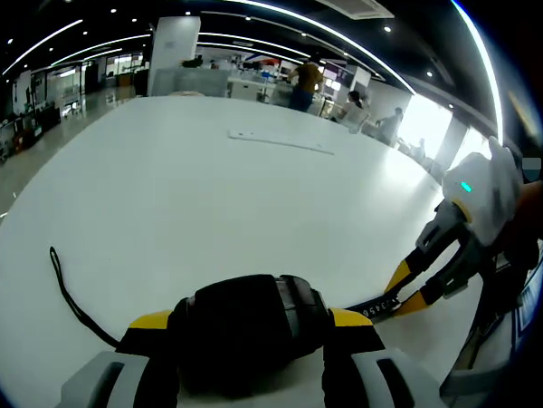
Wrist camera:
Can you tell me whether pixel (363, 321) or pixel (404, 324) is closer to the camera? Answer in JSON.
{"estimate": "pixel (363, 321)"}

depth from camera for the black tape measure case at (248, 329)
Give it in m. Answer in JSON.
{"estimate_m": 0.061}

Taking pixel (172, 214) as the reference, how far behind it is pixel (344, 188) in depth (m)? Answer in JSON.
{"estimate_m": 0.172}

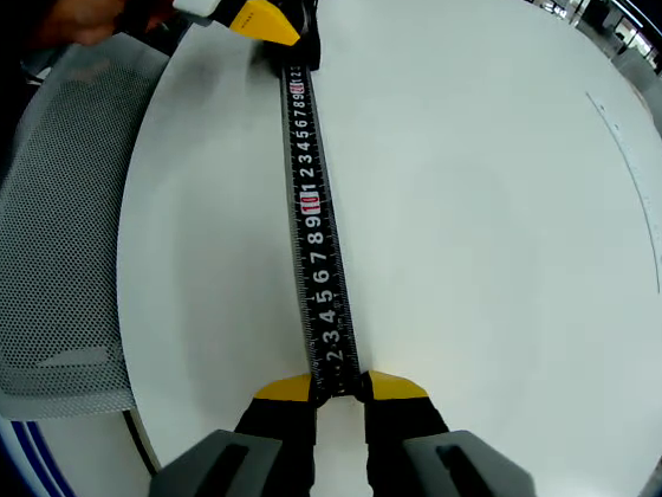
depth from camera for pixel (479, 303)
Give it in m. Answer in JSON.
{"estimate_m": 0.124}

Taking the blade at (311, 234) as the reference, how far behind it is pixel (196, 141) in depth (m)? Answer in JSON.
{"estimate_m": 0.043}

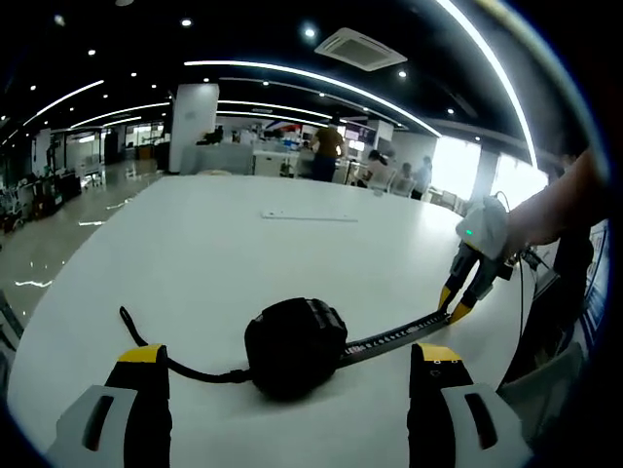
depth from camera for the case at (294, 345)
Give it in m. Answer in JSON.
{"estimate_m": 0.132}

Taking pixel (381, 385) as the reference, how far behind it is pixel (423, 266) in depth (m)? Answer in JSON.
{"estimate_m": 0.258}

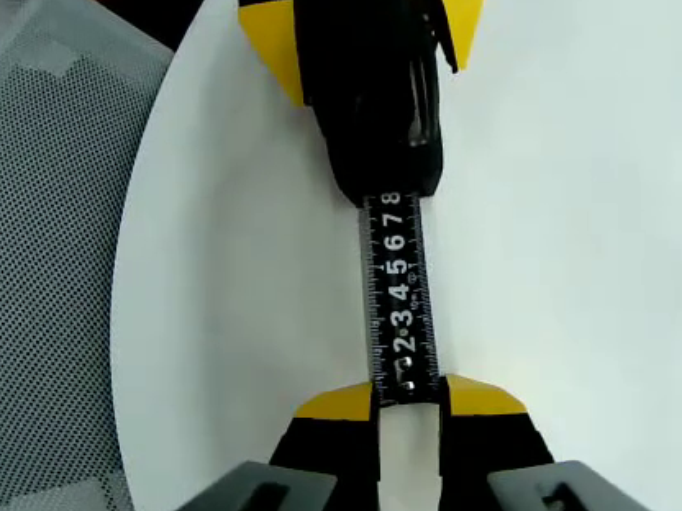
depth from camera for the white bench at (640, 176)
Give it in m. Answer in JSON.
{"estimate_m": 0.118}

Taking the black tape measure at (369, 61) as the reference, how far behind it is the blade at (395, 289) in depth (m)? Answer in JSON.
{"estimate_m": 0.037}

